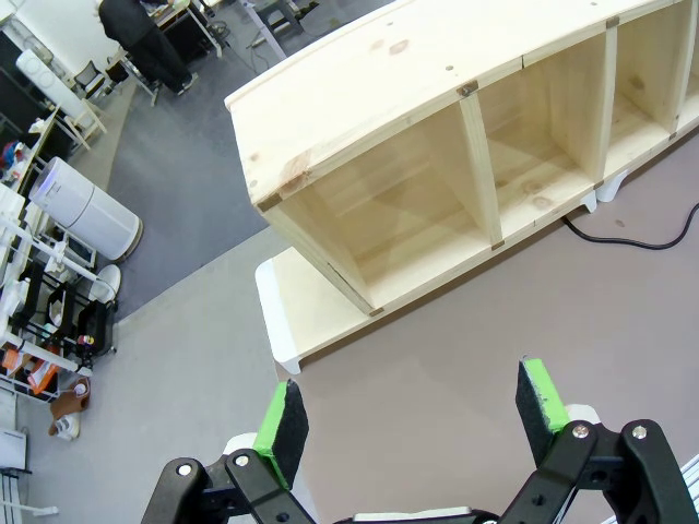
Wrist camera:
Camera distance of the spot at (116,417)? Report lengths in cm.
188.3 cm.
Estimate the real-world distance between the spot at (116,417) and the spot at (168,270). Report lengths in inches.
37.5 in.
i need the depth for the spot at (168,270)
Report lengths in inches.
88.6 in.
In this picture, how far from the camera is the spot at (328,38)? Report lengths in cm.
39.3 cm.
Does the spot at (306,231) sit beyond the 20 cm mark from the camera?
Yes.
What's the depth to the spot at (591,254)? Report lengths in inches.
20.0 in.
